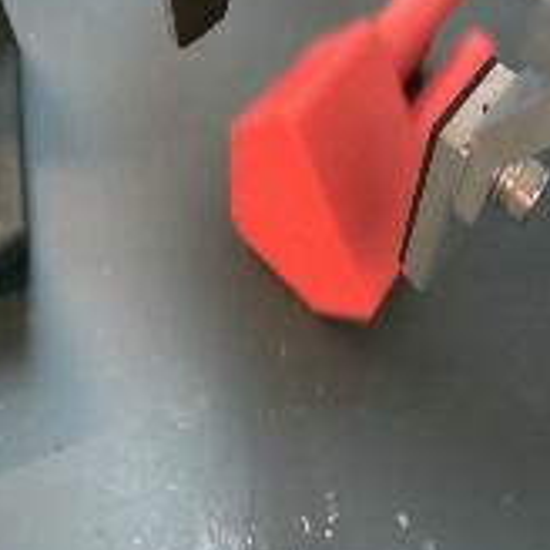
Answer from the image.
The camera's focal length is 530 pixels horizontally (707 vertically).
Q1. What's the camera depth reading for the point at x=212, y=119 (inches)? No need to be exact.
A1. 8 inches

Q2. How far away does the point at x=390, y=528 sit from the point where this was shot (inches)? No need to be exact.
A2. 6 inches

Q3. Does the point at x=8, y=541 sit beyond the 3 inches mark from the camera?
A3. yes

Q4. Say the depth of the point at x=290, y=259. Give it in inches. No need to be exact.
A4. 7 inches

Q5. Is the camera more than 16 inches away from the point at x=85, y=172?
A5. no

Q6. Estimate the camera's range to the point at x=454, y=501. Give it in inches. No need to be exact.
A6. 6 inches

